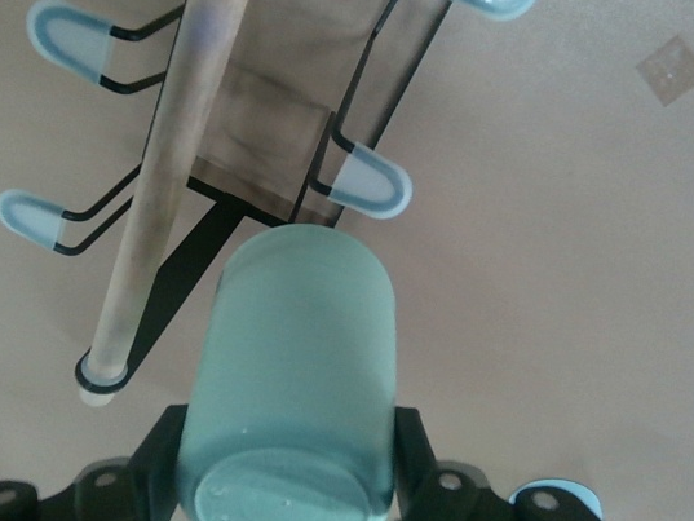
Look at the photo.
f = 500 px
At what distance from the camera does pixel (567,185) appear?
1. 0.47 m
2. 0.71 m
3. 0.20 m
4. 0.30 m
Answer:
4
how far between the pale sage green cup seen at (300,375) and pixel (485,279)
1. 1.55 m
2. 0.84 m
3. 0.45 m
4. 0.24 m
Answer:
4
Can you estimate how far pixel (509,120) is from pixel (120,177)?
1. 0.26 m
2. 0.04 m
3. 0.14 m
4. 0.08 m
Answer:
1
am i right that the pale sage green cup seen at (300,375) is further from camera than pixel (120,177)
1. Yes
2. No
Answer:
2
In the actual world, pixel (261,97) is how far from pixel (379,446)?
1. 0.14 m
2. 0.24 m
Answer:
2
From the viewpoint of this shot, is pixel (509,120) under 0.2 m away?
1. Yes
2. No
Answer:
2
